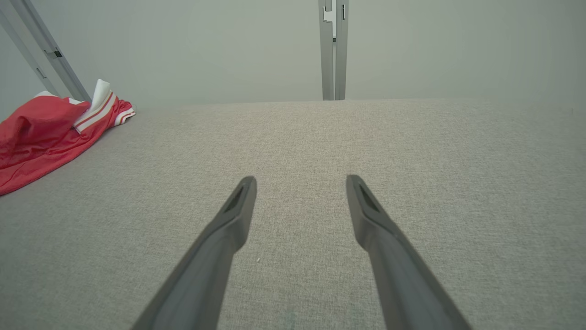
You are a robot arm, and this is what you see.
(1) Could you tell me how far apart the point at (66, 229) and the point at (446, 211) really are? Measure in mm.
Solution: ~413 millimeters.
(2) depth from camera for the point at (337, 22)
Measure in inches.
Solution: ~24.2 inches.
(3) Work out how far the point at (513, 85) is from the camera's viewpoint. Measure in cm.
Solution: ~61.6 centimeters.
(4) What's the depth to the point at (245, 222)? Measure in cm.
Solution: ~8.9 centimeters.
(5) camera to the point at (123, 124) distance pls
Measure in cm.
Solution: ~46.1 centimeters.
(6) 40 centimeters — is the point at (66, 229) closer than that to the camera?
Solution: Yes.
